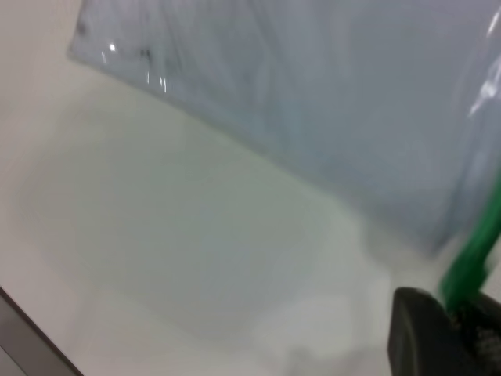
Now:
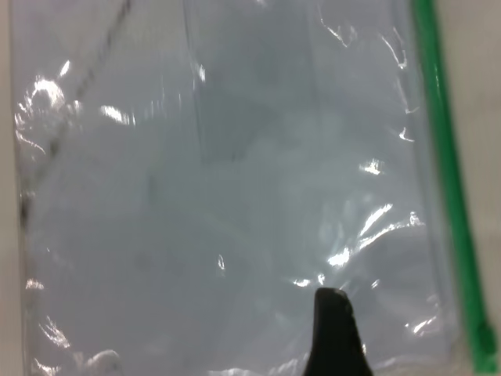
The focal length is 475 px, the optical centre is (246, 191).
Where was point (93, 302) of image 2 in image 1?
[111, 190]
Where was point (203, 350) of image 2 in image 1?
[226, 252]
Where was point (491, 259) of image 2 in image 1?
out of view
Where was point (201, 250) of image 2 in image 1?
[236, 144]
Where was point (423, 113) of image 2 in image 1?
out of view
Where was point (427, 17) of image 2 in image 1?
out of view
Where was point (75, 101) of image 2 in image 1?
out of view
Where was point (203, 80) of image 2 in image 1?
out of view
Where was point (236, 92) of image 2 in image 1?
out of view
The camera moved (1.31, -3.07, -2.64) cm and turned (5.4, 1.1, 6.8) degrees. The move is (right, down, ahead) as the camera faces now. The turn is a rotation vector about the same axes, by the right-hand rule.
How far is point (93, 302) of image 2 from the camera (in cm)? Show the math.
In image 1: (111, 190)
Lens distortion: small
Corrected for the turn = (111, 190) rotated by (-5.4, -1.1, -6.8) degrees = (104, 252)
Shift in y = 252 - 302 = -50 px
Pixels from centre = 252 - 191 = 61 px
Depth = (focal length · move down - pixels from centre · move ahead) / shift = (475 · (-3.07) - 61 · (-2.64)) / (-50) = (-1458.25 - (-161.04)) / (-50) = -1297.21 / (-50) = 25.9 cm
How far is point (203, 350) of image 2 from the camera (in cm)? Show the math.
In image 1: (226, 252)
Lens distortion: small
Corrected for the turn = (226, 252) rotated by (-5.4, -1.1, -6.8) degrees = (227, 301)
Shift in y = 301 - 350 = -49 px
Pixels from centre = 301 - 191 = 110 px
Depth = (focal length · move down - pixels from centre · move ahead) / shift = (475 · (-3.07) - 110 · (-2.64)) / (-49) = (-1458.25 - (-290.4)) / (-49) = -1167.85 / (-49) = 23.8 cm
